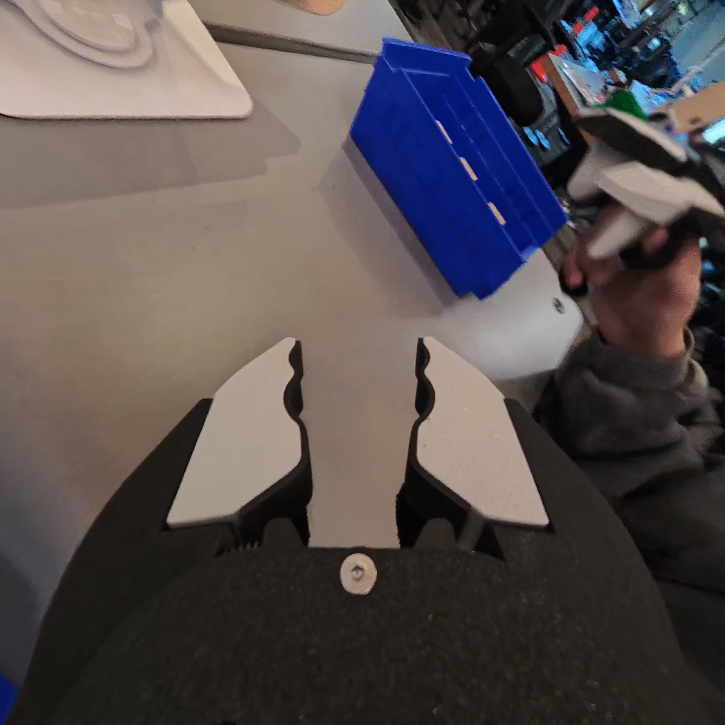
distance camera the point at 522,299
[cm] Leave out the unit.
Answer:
53
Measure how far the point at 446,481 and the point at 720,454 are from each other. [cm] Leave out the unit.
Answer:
50
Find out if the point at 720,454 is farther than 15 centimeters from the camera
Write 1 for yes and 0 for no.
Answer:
1
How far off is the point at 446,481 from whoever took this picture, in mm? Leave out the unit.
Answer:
68
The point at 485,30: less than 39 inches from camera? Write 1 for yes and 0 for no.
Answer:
0
